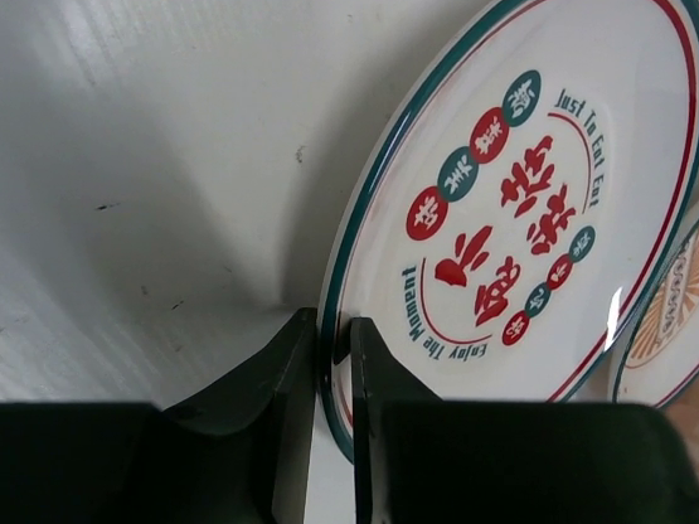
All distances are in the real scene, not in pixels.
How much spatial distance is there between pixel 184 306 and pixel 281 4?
0.076 m

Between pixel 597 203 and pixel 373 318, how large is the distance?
0.394ft

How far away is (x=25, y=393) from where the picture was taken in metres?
0.115

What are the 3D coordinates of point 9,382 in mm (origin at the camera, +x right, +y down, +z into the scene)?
(-78, 27, 112)

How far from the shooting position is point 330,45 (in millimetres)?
120

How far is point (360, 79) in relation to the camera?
0.128 metres

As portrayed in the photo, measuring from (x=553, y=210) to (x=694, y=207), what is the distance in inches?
4.53

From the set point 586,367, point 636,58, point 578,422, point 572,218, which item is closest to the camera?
point 578,422

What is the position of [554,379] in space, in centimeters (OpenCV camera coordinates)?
(10.8, 6.2, 25.8)

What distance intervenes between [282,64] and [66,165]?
0.171 ft

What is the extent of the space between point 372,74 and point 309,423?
0.303ft

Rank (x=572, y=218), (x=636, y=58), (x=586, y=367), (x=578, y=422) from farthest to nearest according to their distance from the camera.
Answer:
(x=586, y=367)
(x=572, y=218)
(x=636, y=58)
(x=578, y=422)

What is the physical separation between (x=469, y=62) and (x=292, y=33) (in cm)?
5.0

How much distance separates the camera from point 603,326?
0.258 m

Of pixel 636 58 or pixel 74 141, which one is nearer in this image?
pixel 74 141

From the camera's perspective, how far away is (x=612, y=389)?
0.279 meters

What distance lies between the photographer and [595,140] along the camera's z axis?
0.192 meters

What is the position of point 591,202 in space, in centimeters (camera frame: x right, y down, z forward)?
(10.3, -2.6, 21.0)

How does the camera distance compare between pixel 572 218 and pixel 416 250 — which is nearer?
pixel 416 250

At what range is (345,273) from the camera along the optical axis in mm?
139

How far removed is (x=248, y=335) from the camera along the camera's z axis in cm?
14.4

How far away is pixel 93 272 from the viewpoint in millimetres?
112

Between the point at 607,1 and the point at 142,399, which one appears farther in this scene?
the point at 607,1
